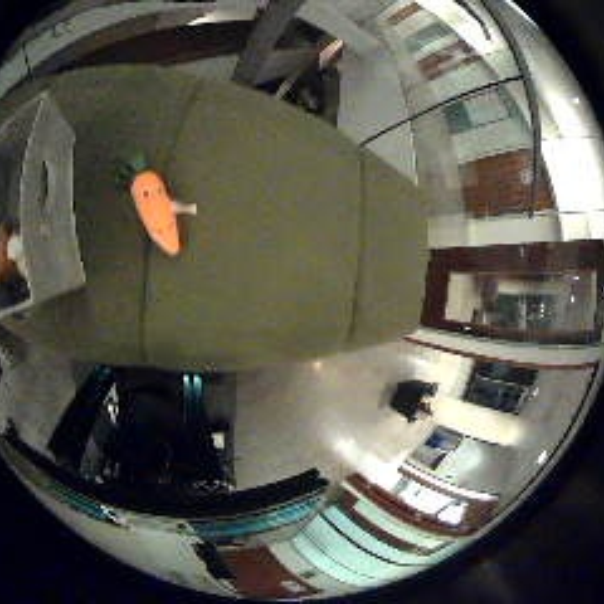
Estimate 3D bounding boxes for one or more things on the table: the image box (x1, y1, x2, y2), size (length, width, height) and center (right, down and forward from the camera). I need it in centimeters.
- orange carrot plush toy: [123, 156, 196, 257], [20.5, 8.8, 6.0], [-26.8, -16.5, 23.8] cm

